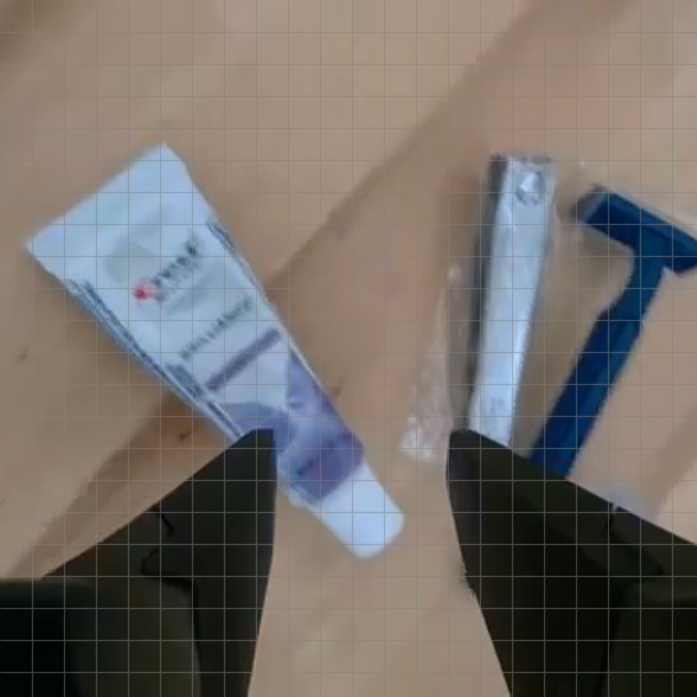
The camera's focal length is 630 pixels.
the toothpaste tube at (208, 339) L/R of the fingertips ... left
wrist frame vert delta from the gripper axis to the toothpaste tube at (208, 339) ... 0.012m up
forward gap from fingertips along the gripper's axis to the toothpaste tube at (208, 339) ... 0.032m
